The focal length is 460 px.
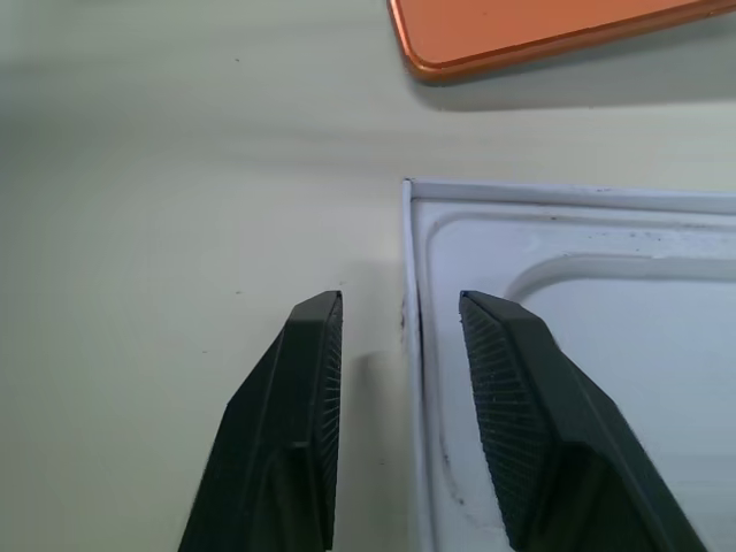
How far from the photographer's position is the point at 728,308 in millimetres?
118

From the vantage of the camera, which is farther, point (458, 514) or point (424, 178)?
point (424, 178)

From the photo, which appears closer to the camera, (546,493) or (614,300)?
(546,493)

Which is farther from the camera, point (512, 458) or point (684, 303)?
point (684, 303)

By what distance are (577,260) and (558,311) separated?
0.051 feet

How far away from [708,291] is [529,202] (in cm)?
5.2

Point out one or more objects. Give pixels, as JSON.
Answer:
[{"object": "phone", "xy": [541, 29]}]

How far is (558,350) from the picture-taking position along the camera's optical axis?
0.069m

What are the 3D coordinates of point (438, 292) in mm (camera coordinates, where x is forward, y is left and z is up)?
(112, -19, -4)

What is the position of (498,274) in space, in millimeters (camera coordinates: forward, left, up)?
(116, -35, 0)

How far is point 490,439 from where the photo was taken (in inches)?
3.08

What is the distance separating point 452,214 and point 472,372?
0.168 ft

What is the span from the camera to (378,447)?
10.1 centimetres

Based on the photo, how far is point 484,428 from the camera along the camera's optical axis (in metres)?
0.081

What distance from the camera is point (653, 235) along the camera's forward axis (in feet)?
0.405

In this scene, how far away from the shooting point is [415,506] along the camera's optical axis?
0.310 feet

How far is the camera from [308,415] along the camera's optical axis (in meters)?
0.062

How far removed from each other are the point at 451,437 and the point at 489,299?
0.100 ft
